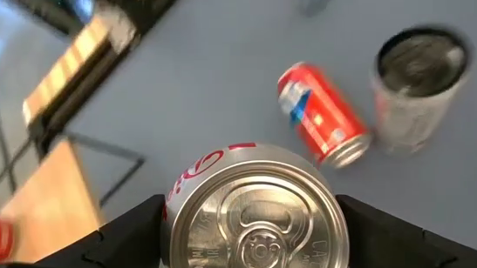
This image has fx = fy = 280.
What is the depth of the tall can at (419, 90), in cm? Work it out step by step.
True size ~ 5.3 cm
Endpoints: (376, 67), (448, 106)
Size in the image = sqrt((448 - 376)**2 + (106 - 67)**2) = 82 px
Distance = focal length * true size / size in the image = 280 * 5.3 / 82 = 18.1 cm
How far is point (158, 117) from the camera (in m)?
0.517
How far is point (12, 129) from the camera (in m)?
2.188
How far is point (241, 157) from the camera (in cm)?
8.7
